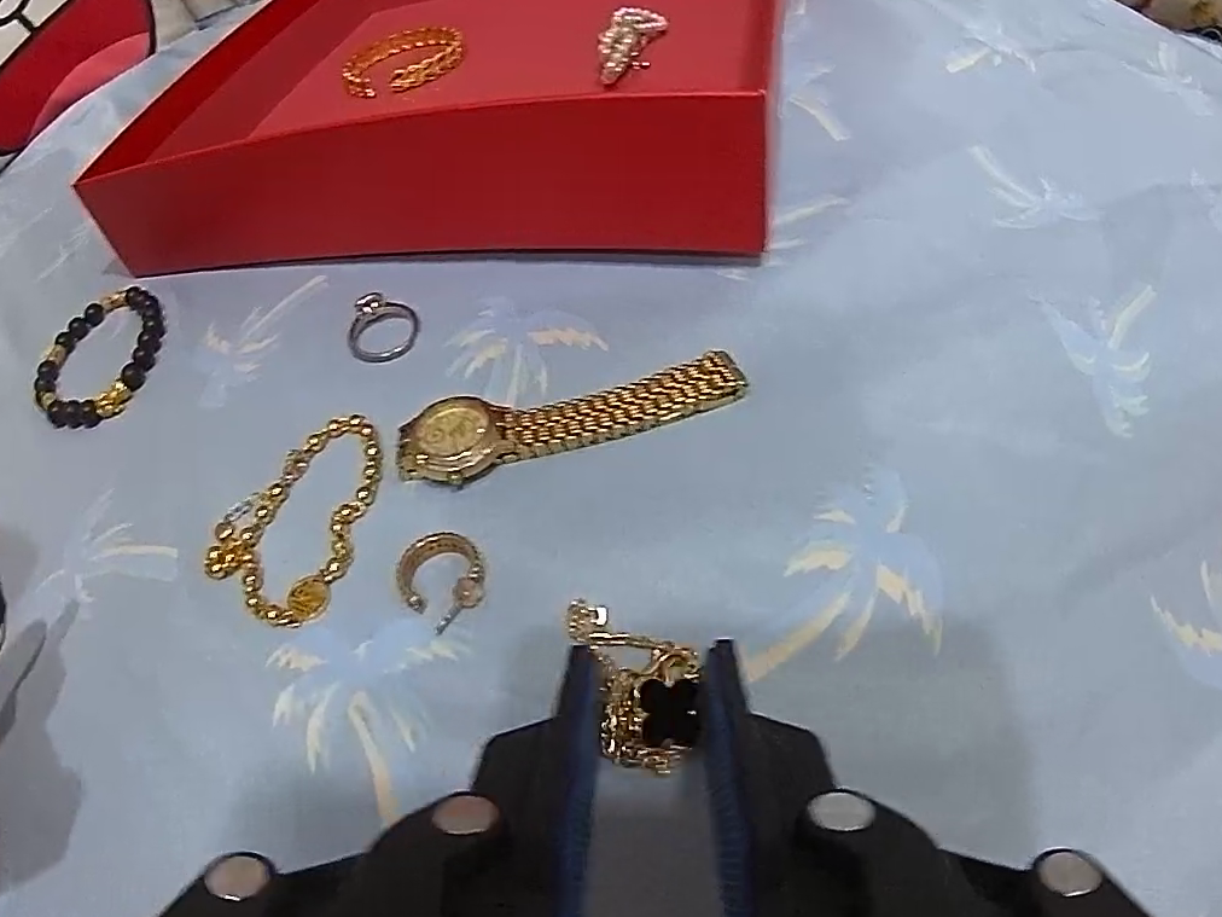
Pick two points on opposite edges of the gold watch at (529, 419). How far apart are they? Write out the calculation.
Physical size ≈ 8.1 cm
Edge pixels: (396, 458), (733, 361)
Apparent size = √((733 − 396)² + (458 − 361)²) = 351 px
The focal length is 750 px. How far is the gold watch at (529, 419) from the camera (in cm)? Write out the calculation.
Distance from the camera = focal length × physical size ÷ apparent size = 750 × 8.1 ÷ 351 = 17.3 cm
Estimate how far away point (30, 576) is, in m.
0.145
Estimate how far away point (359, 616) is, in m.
0.139
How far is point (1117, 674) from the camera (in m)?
0.121
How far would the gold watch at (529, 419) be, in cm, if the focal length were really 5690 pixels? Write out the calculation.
Distance from the camera = focal length × physical size ÷ apparent size = 5690 × 8.1 ÷ 351 = 131.3 cm
